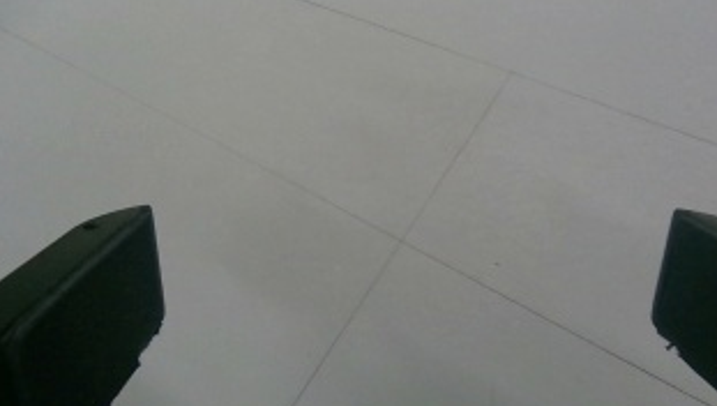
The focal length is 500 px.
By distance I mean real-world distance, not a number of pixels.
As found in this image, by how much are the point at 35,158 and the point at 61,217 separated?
4.2 cm

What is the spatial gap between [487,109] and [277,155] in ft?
0.301

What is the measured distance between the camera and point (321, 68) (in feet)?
0.779

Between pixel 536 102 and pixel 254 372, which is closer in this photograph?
pixel 254 372

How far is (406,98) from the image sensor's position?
0.725 ft

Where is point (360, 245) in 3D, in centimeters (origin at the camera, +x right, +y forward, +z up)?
(0.1, 19.2, -1.6)

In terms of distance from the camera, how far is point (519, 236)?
0.183m

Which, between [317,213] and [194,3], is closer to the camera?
[317,213]

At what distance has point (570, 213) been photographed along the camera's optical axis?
18.4 centimetres

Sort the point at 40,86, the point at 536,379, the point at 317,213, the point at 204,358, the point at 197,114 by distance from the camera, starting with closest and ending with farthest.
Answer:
the point at 536,379 → the point at 204,358 → the point at 317,213 → the point at 197,114 → the point at 40,86

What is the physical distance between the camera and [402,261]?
0.186m

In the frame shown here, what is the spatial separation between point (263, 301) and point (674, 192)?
0.156 meters

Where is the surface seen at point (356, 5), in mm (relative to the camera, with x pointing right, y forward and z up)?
(-1, 254, 100)

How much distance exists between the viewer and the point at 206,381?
0.177 meters

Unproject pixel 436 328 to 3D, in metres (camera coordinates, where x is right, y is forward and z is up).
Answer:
(0.027, 0.173, -0.043)

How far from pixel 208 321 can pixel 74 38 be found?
0.193 metres

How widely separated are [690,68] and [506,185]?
3.73 inches

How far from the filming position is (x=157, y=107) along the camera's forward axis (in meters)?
0.243

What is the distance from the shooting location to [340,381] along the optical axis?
170 millimetres

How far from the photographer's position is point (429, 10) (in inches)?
9.60

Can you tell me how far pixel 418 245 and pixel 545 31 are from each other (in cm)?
11.9

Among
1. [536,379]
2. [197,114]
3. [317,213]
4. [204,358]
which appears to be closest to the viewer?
[536,379]

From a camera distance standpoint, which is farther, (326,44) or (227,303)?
(326,44)
